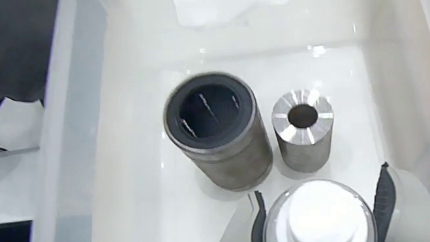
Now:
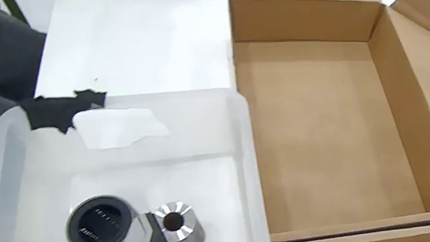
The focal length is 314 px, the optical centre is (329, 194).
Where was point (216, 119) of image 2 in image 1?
out of view
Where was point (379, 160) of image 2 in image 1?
out of view
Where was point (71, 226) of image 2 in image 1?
[170, 112]
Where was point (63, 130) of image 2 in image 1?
out of view
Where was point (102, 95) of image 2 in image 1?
out of view
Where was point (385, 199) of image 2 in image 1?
out of view
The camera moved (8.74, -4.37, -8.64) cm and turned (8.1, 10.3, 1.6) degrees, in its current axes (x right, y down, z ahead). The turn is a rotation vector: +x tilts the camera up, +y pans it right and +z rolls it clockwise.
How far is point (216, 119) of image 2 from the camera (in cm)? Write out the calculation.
Same point in image 1: out of view, so can't triangulate
Estimated depth ≈ 31.0 cm
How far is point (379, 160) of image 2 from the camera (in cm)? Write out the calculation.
Same point in image 1: out of view, so can't triangulate
Estimated depth ≈ 39.8 cm
